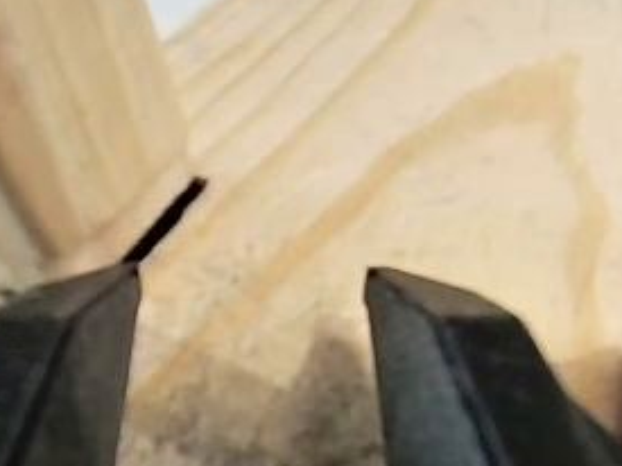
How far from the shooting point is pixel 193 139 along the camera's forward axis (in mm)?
141

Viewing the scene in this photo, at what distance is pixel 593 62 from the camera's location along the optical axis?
0.180 m

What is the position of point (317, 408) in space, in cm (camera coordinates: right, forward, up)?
(0.1, 10.2, -2.6)

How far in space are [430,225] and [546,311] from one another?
2.5 centimetres

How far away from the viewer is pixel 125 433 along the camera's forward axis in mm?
94

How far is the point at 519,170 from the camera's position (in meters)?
0.146

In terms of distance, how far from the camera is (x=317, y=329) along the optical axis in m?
0.112

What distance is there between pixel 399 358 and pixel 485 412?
2.0 cm

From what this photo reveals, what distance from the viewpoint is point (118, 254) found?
0.381ft

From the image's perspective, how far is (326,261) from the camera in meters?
0.122

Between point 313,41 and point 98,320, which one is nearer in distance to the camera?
point 98,320

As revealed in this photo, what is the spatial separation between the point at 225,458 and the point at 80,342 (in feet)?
0.110

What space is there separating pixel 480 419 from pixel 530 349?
1.3cm

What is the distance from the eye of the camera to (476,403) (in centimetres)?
6.5

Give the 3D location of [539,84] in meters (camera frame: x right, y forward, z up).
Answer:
(0.052, 0.169, 0.034)

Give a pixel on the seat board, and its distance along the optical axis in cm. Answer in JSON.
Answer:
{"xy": [530, 116], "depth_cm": 16.0}

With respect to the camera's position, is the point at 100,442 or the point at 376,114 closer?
the point at 100,442

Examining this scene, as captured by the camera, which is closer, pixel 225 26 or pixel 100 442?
pixel 100 442
